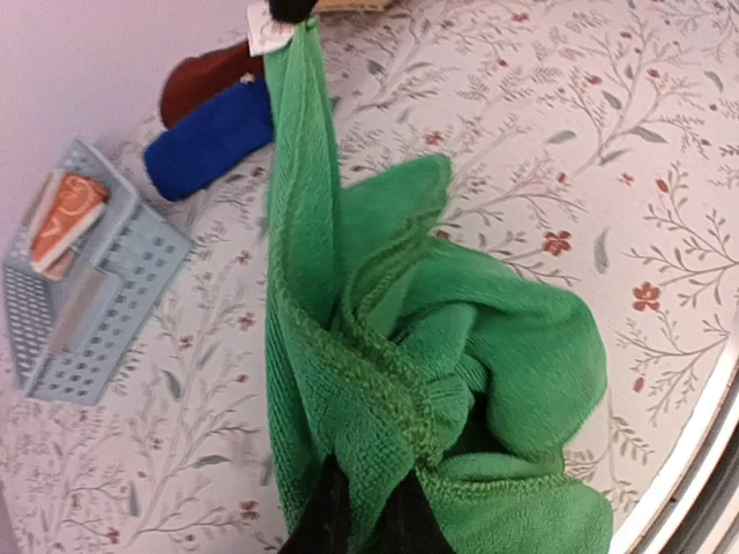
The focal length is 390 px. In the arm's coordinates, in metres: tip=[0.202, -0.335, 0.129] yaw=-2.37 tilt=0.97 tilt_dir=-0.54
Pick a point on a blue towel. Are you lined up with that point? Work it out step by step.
Blue towel: at (229, 127)
Where the gripper would land if it went straight down: (441, 463)
Gap right in the picture ≈ -0.152 m
Gap up in the picture ≈ 0.258 m
Picture right, in the arm's axes = (cos(yaw), sin(yaw)) = (cos(-2.37), sin(-2.37)) = (-0.717, -0.697)
Picture up, in the arm's axes = (-sin(yaw), cos(yaw)) = (0.697, -0.717)
Move = gap right × picture right + gap up × picture up = -0.152 × (-0.717, -0.697) + 0.258 × (0.697, -0.717) = (0.289, -0.079) m
Goal = tip + move = (0.202, -0.335) + (0.289, -0.079) = (0.491, -0.414) m
Length of the move = √(0.289² + (-0.079)²) = 0.300 m
Lined up (within 0.02 m)? 0.300 ≥ 0.02, so no
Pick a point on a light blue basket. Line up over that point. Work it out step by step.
Light blue basket: at (73, 328)
Where the gripper would land if it went straight down: (441, 463)
Gap right in the picture ≈ -0.257 m
Gap up in the picture ≈ 0.076 m
Picture right, in the arm's axes = (cos(yaw), sin(yaw)) = (cos(-2.37), sin(-2.37)) = (-0.717, -0.697)
Picture up, in the arm's axes = (-sin(yaw), cos(yaw)) = (0.697, -0.717)
Move = gap right × picture right + gap up × picture up = -0.257 × (-0.717, -0.697) + 0.076 × (0.697, -0.717) = (0.237, 0.125) m
Goal = tip + move = (0.202, -0.335) + (0.237, 0.125) = (0.439, -0.210) m
Length of the move = √(0.237² + 0.125²) = 0.268 m
Lined up before the move (within 0.02 m)? 0.268 ≥ 0.02, so no
